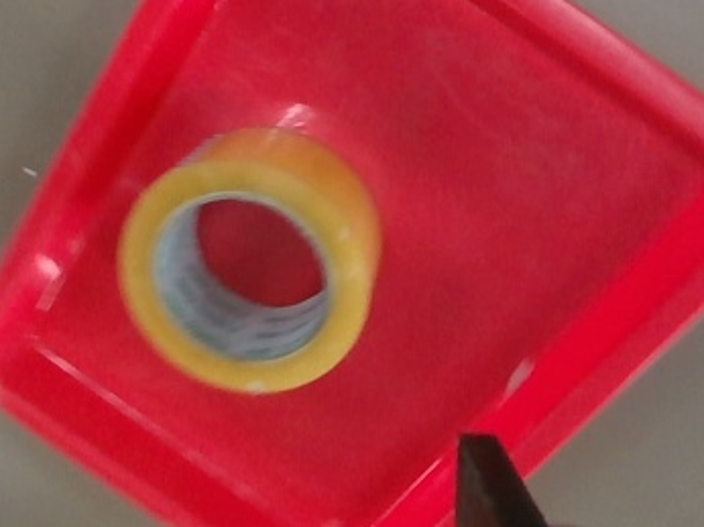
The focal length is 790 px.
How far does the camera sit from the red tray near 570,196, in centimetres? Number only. 34.3
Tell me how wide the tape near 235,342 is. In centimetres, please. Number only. 12.1
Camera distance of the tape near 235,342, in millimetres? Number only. 367
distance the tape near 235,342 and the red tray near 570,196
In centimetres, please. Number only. 16.5
